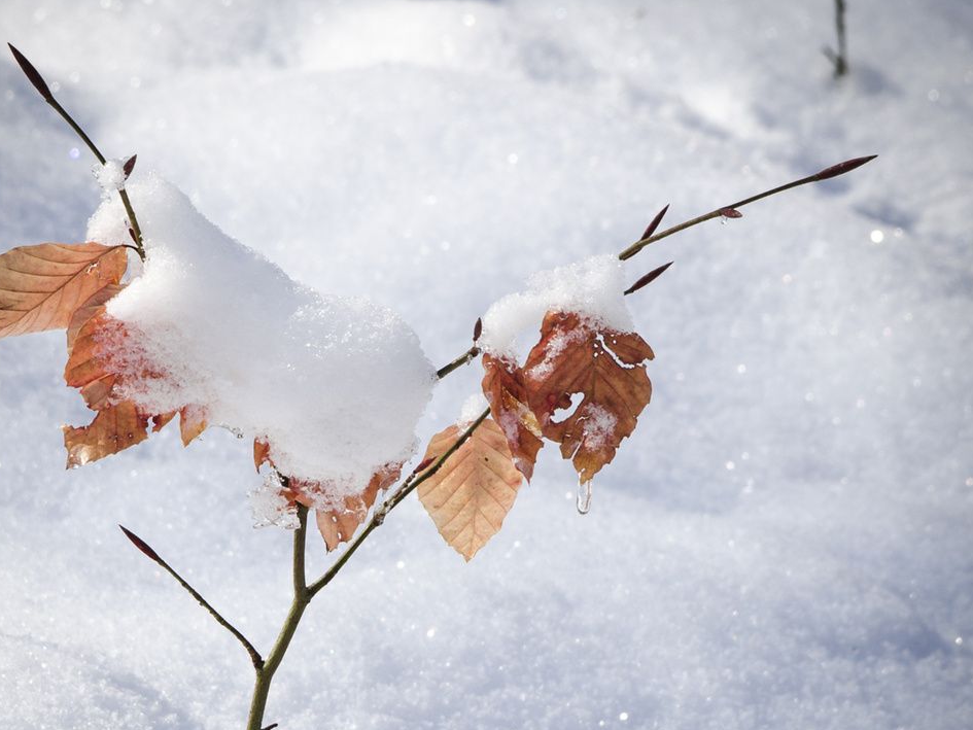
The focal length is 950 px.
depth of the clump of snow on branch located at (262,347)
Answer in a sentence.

In camera coordinates, the clump of snow on branch located at (262,347) has a depth of 11.2 inches.

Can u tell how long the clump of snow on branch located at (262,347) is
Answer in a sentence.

The actual length of the clump of snow on branch located at (262,347) is close to 4.7 inches.

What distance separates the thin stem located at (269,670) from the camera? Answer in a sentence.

The thin stem located at (269,670) lies at roughly 12.4 inches from the camera.

